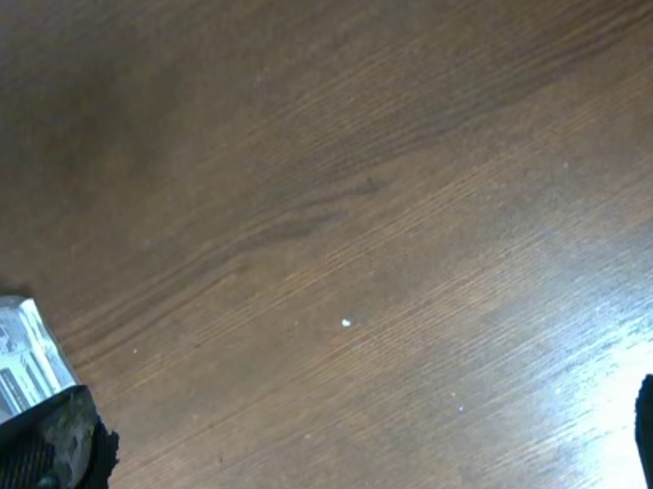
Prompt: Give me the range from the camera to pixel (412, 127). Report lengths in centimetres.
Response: 31.2 cm

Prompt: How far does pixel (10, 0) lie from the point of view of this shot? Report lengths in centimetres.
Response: 32.9 cm

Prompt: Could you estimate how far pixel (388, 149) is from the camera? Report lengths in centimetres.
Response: 31.3 cm

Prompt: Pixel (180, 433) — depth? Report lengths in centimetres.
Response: 32.9 cm

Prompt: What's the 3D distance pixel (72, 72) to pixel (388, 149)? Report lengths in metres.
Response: 0.204 m

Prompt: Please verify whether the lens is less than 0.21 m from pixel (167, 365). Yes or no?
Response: no

